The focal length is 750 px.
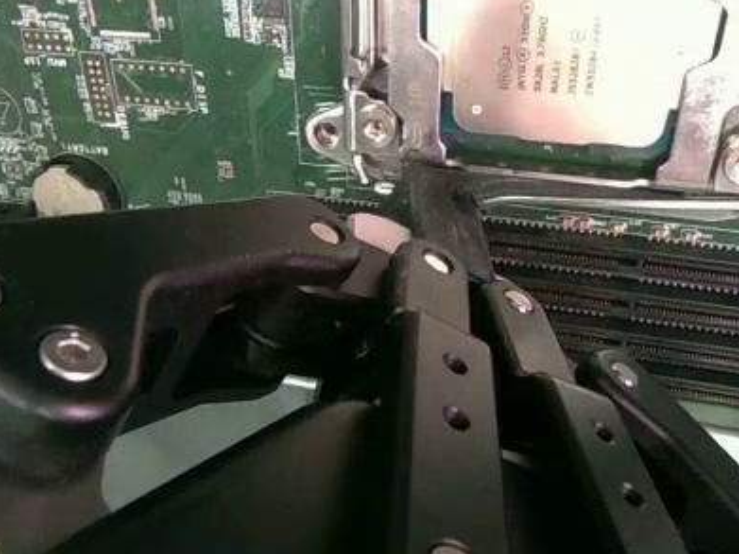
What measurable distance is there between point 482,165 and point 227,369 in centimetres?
6.9

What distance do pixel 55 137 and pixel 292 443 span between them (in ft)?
0.44

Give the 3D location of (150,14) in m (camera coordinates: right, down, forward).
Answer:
(-0.047, -0.056, 0.158)

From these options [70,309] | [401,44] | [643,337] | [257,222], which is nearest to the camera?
[70,309]

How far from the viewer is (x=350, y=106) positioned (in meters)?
0.15

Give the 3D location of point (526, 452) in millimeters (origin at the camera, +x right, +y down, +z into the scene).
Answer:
(21, 23, 98)

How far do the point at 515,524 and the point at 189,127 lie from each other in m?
0.12

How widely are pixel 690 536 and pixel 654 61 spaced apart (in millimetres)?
78

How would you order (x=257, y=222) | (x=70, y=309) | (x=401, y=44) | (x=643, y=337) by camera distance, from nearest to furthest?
(x=70, y=309) < (x=257, y=222) < (x=401, y=44) < (x=643, y=337)

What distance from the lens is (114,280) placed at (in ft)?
0.27

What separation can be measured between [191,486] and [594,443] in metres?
0.05

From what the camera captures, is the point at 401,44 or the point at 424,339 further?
the point at 401,44

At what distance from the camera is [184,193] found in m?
0.18

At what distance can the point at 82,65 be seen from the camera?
0.556 ft

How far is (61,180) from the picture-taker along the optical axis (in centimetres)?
18.1

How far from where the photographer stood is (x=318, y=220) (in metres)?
0.11

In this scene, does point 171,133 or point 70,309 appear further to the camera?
point 171,133

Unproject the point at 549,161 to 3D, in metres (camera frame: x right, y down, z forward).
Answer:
(0.035, -0.022, 0.144)

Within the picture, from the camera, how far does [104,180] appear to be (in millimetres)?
183

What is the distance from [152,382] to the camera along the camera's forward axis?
9.2cm

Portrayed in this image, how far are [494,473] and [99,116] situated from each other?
0.14m

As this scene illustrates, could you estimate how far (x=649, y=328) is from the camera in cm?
16.3

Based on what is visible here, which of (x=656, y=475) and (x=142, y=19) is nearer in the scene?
(x=656, y=475)
